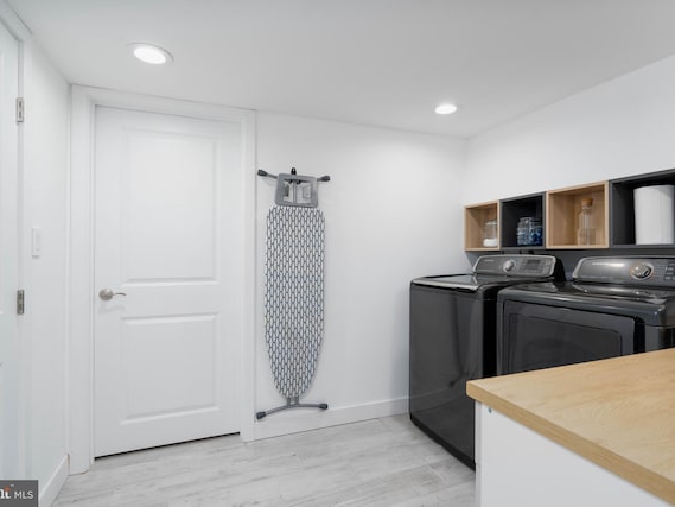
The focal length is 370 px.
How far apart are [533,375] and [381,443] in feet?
5.93

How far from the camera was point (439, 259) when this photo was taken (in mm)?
2881

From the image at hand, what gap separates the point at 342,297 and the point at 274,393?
0.78m

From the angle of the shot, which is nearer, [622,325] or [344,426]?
[622,325]

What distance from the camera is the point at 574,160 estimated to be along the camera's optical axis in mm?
2140

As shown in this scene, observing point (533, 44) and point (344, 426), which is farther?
point (344, 426)

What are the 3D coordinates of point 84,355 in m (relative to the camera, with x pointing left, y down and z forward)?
(1.42, 0.57, 2.06)

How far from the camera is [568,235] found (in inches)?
89.9

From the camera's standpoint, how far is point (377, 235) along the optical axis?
106 inches

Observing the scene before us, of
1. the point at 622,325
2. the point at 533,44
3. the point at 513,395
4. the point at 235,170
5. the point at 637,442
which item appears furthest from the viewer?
the point at 235,170

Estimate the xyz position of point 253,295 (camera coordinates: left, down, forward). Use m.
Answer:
(0.54, 0.27, 2.36)

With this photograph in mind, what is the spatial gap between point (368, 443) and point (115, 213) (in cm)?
209

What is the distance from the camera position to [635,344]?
1326mm

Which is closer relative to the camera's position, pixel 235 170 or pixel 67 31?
pixel 67 31

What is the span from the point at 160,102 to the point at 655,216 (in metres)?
2.69

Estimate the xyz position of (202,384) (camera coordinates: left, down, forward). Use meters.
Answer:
(0.86, 0.83, 2.33)

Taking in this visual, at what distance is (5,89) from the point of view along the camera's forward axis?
1.38m

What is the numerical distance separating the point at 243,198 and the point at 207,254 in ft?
1.40

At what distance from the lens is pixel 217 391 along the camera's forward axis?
7.76ft

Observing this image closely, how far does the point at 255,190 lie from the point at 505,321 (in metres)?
1.66

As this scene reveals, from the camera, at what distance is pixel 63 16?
1431 millimetres

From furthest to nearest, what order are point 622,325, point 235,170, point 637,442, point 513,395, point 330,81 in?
1. point 235,170
2. point 330,81
3. point 622,325
4. point 513,395
5. point 637,442

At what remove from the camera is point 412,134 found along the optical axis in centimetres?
279
